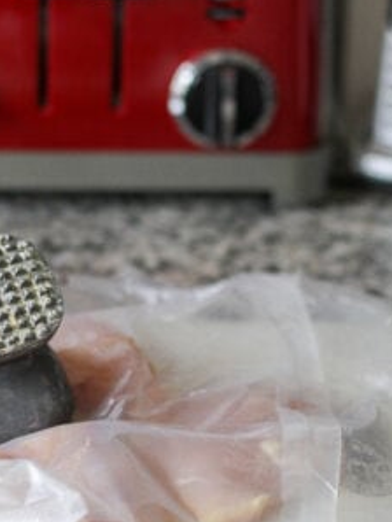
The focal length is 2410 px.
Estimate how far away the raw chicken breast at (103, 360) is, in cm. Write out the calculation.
Endpoints: (77, 314), (77, 420)
Actual span ≈ 5.0 cm
Span in the image = 420 − 314 = 106 px
Depth = focal length × actual span / span in the image = 2410 × 5.0 / 106 = 113.7 cm
